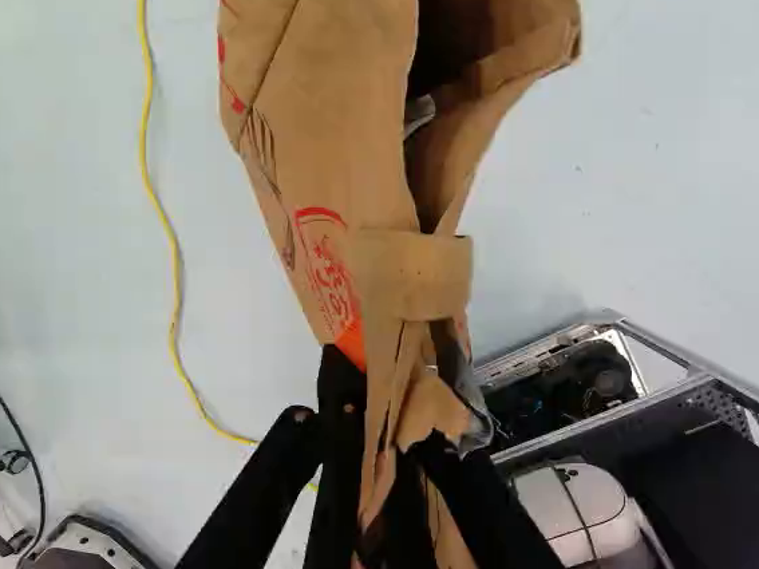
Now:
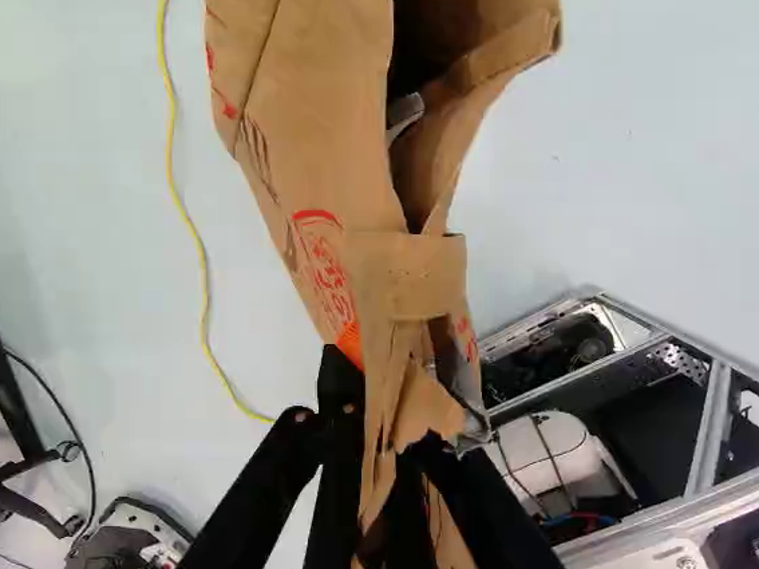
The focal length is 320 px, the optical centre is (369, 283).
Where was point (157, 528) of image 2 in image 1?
[111, 552]
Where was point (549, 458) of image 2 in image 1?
[583, 528]
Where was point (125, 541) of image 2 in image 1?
[74, 566]
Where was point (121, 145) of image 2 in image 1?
[89, 122]
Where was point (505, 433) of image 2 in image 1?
[524, 488]
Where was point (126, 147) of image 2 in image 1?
[95, 125]
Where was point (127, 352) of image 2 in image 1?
[85, 357]
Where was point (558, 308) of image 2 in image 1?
[572, 333]
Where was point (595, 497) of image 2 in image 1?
out of view
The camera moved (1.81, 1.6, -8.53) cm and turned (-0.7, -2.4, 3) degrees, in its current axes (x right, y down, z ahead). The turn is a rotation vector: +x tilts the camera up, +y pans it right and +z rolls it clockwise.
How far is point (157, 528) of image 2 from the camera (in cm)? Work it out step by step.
Match in image 1: (111, 552)
Lens distortion: too large to triangulate
Depth ≈ 107.1 cm
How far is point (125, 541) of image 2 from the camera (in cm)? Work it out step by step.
Match in image 1: (74, 566)
Lens distortion: too large to triangulate
Depth ≈ 104.0 cm
